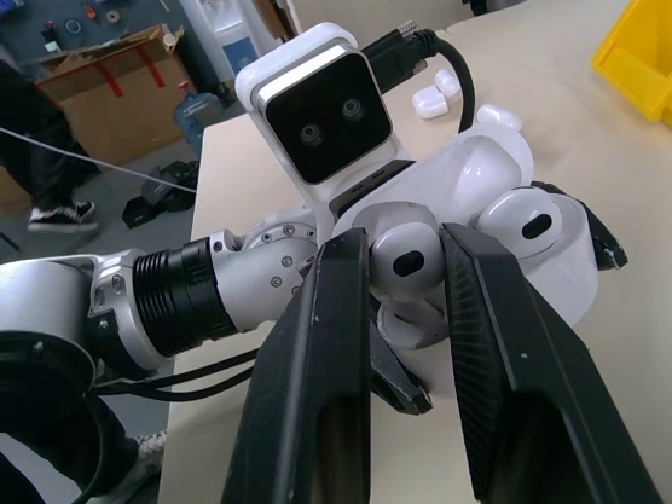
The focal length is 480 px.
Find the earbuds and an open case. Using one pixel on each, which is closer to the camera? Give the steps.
Earbuds: at (404, 267), depth: about 10.0 cm
Open case: at (550, 267), depth: about 12.7 cm
Depths: 10.0 < 12.7
Closer to the camera: earbuds
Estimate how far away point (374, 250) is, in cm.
9.9
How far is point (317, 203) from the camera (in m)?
0.20
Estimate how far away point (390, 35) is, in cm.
19.5
